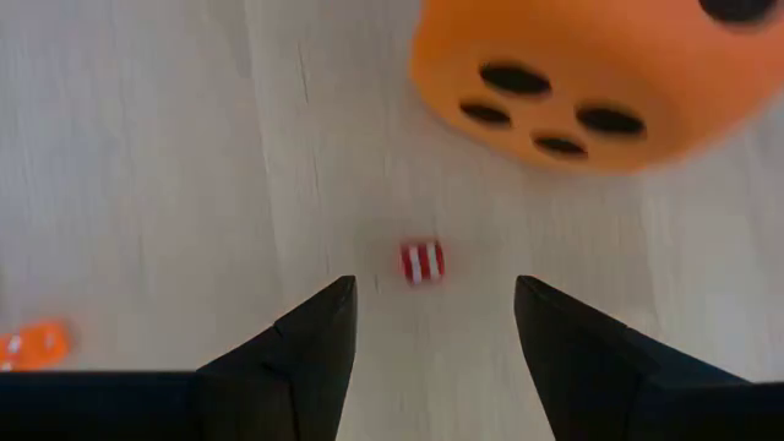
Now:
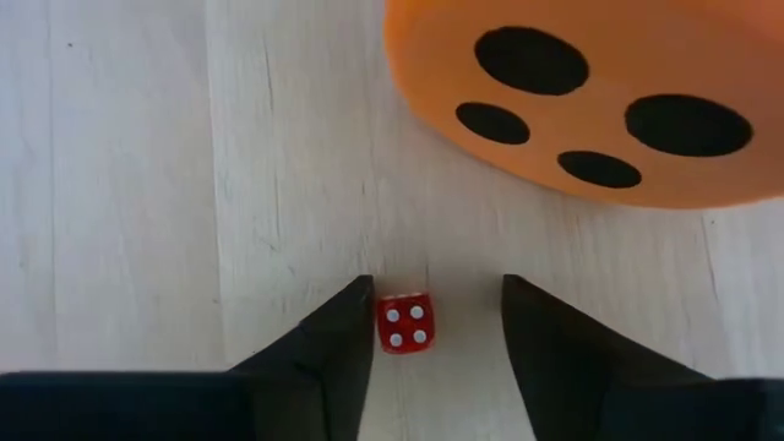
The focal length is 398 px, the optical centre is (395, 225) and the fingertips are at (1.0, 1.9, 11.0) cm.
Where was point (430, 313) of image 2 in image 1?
[440, 254]
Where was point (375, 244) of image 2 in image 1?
[394, 207]
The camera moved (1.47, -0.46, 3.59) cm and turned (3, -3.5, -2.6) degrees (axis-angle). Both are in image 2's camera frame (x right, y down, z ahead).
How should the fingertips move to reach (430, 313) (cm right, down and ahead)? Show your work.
Same point in image 1: (440, 254)
Lens distortion: small
With the camera's turn undone = (440, 254) rotated by (-3, 3.5, 2.6) degrees = (463, 278)
Shift in y = 278 - 313 = -35 px
Pixels from centre = 278 - 225 = 53 px
Depth = (focal length × move down - pixels from centre × move ahead) / shift = (398 × (-0.46) - 53 × 3.59) / (-35) = (-183.08 - 190.27) / (-35) = -373.35 / (-35) = 10.7 cm
Right of the camera = (x - centre x) × depth / focal length = (430 - 395) × 10.7 / 398 = 0.9 cm
Down from the camera = (y - centre y) × depth / focal length = (313 - 225) × 10.7 / 398 = 2.4 cm
From the fingertips = (right, down, depth) - fingertips = (0.9, 2.4, 10.7) - (1.0, 1.9, 11.0) = (-0.1, 0.5, -0.3) cm
Between the fingers? yes
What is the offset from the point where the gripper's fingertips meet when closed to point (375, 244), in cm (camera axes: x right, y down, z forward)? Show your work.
Same point in image 1: (394, 207)
Lens distortion: small
With the camera's turn undone = (394, 207) rotated by (-3, 3.5, 2.6) degrees = (419, 228)
Shift in x = 419 - 375 = 44 px
Pixels from centre = 419 - 395 = 24 px
Depth = (focal length × move right - pixels from centre × move ahead) / shift = (398 × 1.47 - 24 × 3.59) / 44 = (585.06 - 86.16) / 44 = 498.9 / 44 = 11.3 cm
Right of the camera = (x - centre x) × depth / focal length = (375 - 395) × 11.3 / 398 = -0.6 cm
Down from the camera = (y - centre y) × depth / focal length = (244 - 225) × 11.3 / 398 = 0.5 cm
From the fingertips = (right, down, depth) - fingertips = (-0.6, 0.5, 11.3) - (1.0, 1.9, 11.0) = (-1.6, -1.4, 0.3) cm
Between the fingers? maybe
